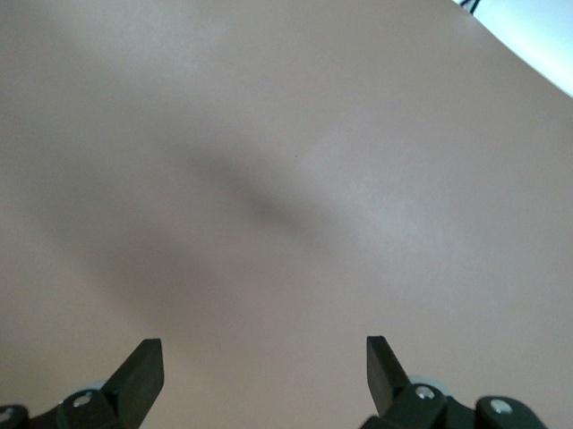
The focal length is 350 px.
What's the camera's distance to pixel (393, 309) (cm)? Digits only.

48.0

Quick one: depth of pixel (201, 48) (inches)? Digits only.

19.6

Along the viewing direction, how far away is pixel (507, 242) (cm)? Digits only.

45.4

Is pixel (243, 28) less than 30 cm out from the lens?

No

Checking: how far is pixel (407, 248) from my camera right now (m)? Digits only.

0.472

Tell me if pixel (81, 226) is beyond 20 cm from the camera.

Yes

